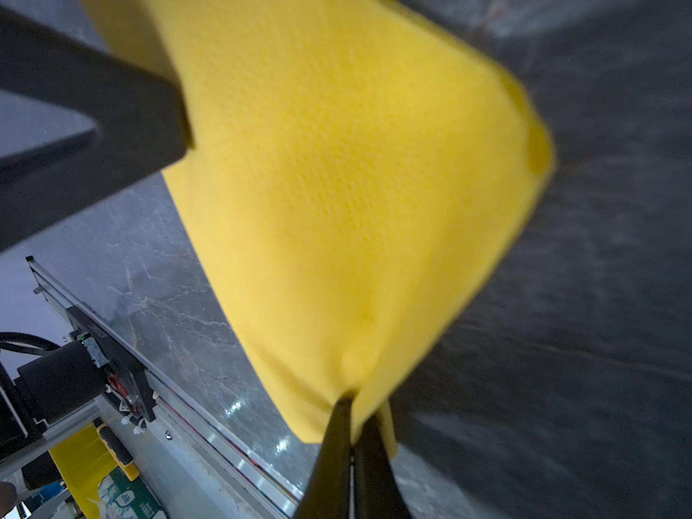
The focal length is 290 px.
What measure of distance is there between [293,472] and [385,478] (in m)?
0.02

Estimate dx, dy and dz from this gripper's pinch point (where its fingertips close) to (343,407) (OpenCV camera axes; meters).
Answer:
(-0.001, -0.008, -0.011)

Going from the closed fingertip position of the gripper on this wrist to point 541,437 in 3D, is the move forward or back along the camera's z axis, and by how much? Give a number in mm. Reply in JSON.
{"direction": "back", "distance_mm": 30}

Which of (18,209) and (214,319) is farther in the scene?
(214,319)

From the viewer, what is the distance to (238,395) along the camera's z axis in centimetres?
16.3

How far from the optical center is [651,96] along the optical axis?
38 millimetres

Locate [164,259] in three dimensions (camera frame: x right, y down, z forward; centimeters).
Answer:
(-9.6, 0.0, 15.7)

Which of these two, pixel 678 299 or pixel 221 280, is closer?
pixel 678 299

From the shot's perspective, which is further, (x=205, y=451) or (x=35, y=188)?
(x=205, y=451)

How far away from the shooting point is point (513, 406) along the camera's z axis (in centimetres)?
6.7

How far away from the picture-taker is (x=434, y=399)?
8.1cm

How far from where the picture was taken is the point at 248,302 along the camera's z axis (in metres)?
0.10

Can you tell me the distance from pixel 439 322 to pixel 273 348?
6.1 cm

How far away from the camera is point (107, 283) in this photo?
0.25m

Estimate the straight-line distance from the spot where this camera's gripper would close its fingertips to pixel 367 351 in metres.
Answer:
0.03

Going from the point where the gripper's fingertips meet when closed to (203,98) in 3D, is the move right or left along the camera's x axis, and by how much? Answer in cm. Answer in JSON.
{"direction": "left", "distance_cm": 3.1}

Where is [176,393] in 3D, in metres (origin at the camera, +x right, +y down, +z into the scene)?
(-0.133, 0.098, 0.235)

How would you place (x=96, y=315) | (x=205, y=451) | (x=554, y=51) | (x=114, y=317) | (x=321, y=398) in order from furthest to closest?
1. (x=96, y=315)
2. (x=114, y=317)
3. (x=205, y=451)
4. (x=321, y=398)
5. (x=554, y=51)

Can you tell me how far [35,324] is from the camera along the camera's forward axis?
20.98 inches

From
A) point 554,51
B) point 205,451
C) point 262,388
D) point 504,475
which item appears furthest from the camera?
point 205,451

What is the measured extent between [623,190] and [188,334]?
19.5 cm

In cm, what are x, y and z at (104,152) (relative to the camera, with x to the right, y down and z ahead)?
(-4.7, -2.0, 5.7)

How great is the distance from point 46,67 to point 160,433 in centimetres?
36.4

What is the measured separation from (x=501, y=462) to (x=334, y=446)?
43mm

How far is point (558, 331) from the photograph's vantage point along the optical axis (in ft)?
0.18

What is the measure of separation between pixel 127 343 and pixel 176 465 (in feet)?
0.49

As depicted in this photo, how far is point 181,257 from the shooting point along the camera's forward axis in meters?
0.14
